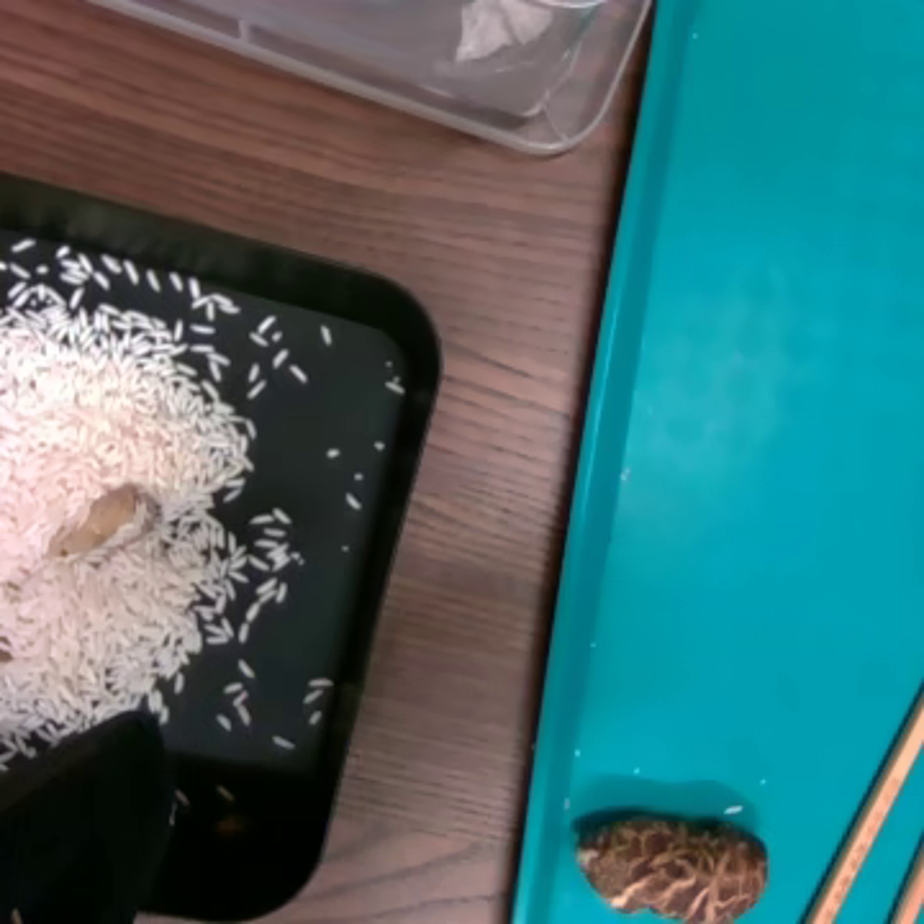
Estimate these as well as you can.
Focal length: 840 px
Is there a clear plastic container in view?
Yes, part of a clear plastic container is in view.
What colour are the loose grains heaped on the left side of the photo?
The grains are white.
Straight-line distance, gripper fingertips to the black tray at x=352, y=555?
7.4 inches.
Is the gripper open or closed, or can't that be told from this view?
Can't be told
